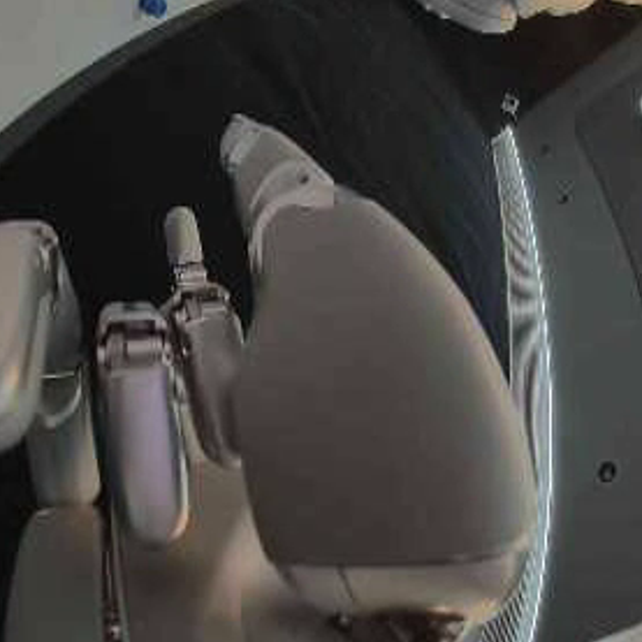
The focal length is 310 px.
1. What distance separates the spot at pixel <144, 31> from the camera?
The spot at pixel <144, 31> sits 0.224 metres from the camera.
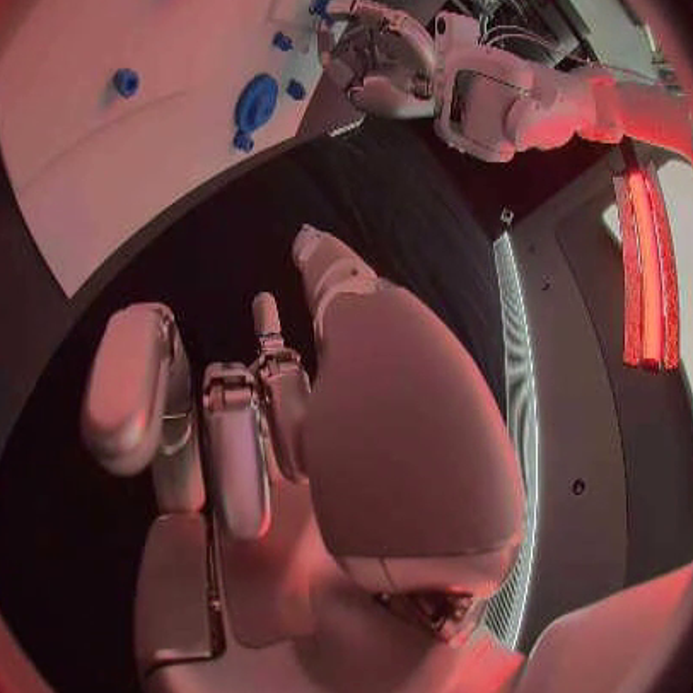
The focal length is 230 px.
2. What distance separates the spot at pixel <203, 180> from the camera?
The spot at pixel <203, 180> sits 0.223 metres from the camera.
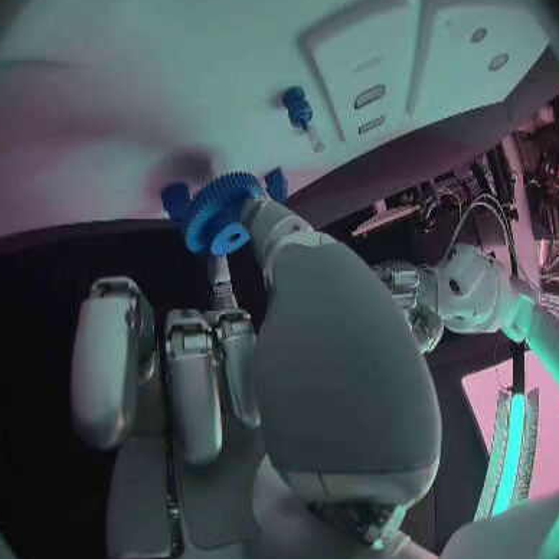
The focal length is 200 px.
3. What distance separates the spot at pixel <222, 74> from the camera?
The spot at pixel <222, 74> sits 0.068 metres from the camera.
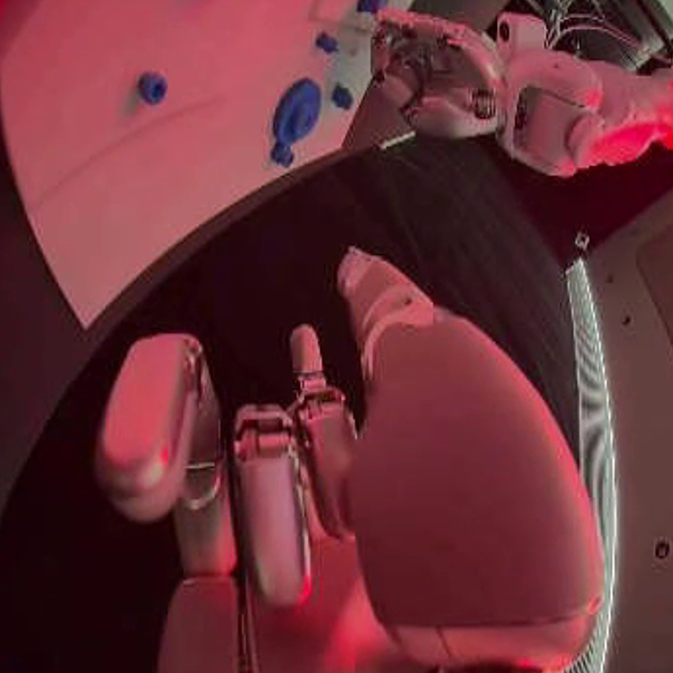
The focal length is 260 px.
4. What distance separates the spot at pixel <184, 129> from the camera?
The spot at pixel <184, 129> sits 0.160 metres from the camera.
